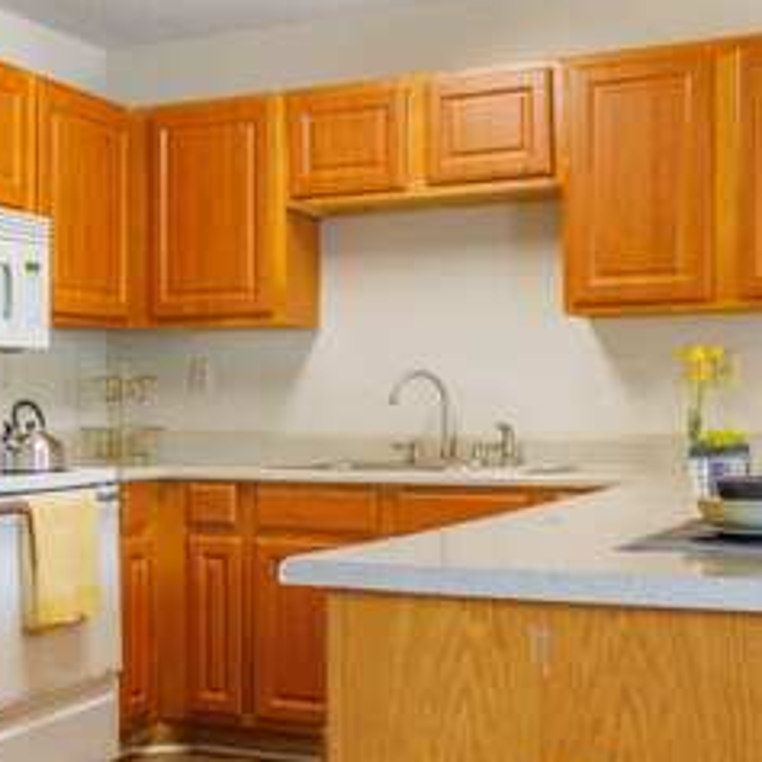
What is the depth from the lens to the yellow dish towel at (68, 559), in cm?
364.5
